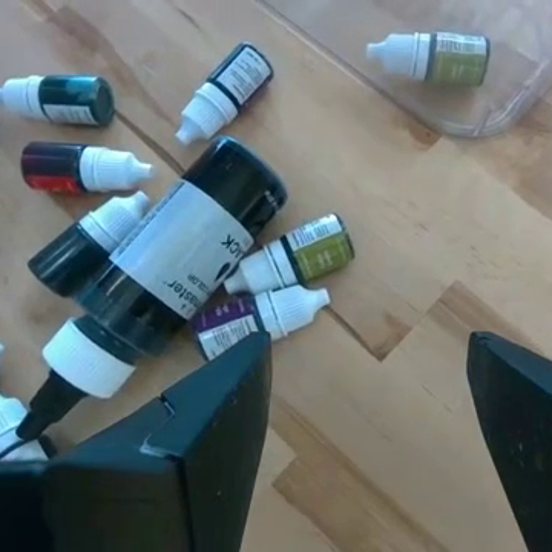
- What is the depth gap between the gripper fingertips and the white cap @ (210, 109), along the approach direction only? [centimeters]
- 11.4 cm
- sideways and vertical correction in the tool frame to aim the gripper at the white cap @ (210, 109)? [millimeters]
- 60 mm left; 48 mm up
